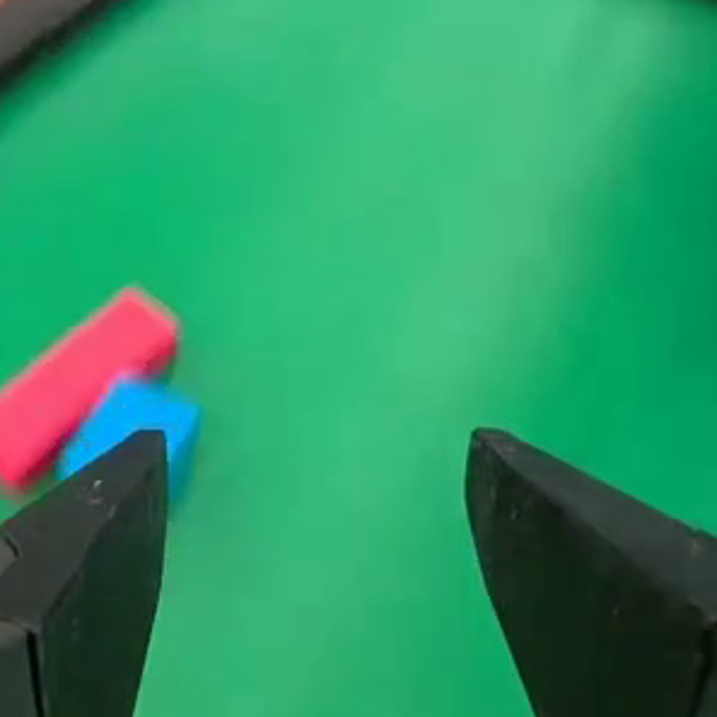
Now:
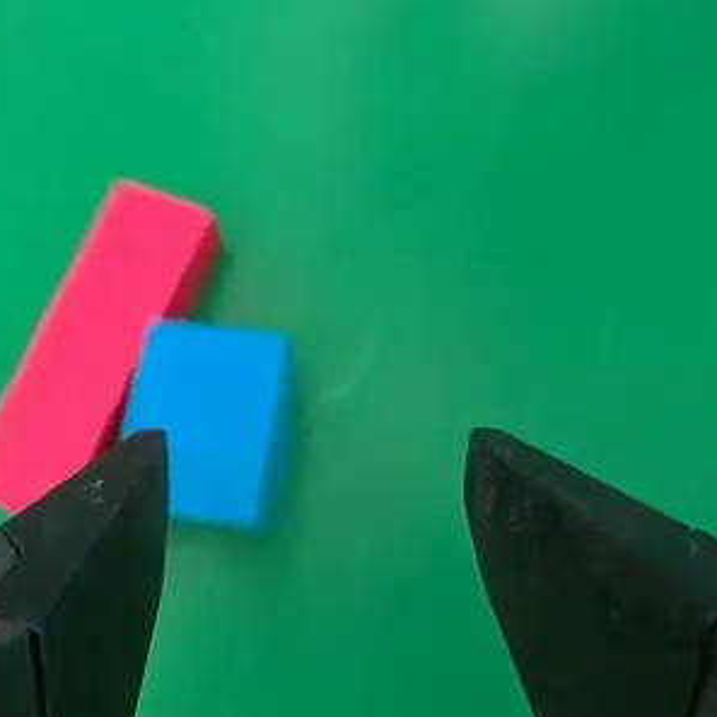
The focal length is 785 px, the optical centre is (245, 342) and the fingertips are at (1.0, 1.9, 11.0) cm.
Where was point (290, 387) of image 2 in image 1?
[196, 440]
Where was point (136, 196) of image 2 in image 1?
[136, 296]
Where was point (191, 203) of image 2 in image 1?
[170, 311]
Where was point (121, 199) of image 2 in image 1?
[127, 294]
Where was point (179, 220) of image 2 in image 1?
[160, 318]
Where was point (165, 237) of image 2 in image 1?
[146, 324]
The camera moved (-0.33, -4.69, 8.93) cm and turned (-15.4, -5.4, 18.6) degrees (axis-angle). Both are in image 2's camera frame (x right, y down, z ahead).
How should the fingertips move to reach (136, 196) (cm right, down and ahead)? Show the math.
In image 1: (136, 296)
Lens distortion: small
With the camera's turn undone = (136, 296) rotated by (15.4, 5.4, -18.6) degrees = (162, 108)
Parallax in y = 108 − 196 = -88 px
Pixels from centre = 108 − 342 = -234 px
Depth = (focal length × move down − pixels from centre × move ahead) ÷ parallax = (785 × (-4.69) − (-234) × 8.93) ÷ (-88) = (-3681.65 − (-2089.62)) ÷ (-88) = -1592.03 ÷ (-88) = 18.1 cm
Right of the camera = (x − centre x) × depth ÷ focal length = (136 − 245) × 18.1 ÷ 785 = -2.5 cm
Down from the camera = (y − centre y) × depth ÷ focal length = (196 − 342) × 18.1 ÷ 785 = -3.4 cm
Offset = (right, down, depth) − fingertips = (-2.5, -3.4, 18.1) − (1.0, 1.9, 11.0) = (-3.5, -5.3, 7.1) cm
Between the fingers? no
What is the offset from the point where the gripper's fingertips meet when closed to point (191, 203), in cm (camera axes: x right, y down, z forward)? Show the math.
In image 1: (170, 311)
Lens distortion: small
With the camera's turn undone = (170, 311) rotated by (15.4, 5.4, -18.6) degrees = (200, 112)
Parallax in y = 112 − 203 = -91 px
Pixels from centre = 112 − 342 = -230 px
Depth = (focal length × move down − pixels from centre × move ahead) ÷ parallax = (785 × (-4.69) − (-230) × 8.93) ÷ (-91) = (-3681.65 − (-2053.9)) ÷ (-91) = -1627.75 ÷ (-91) = 17.9 cm
Right of the camera = (x − centre x) × depth ÷ focal length = (191 − 245) × 17.9 ÷ 785 = -1.2 cm
Down from the camera = (y − centre y) × depth ÷ focal length = (203 − 342) × 17.9 ÷ 785 = -3.2 cm
Offset = (right, down, depth) − fingertips = (-1.2, -3.2, 17.9) − (1.0, 1.9, 11.0) = (-2.2, -5.1, 6.9) cm
Between the fingers? no
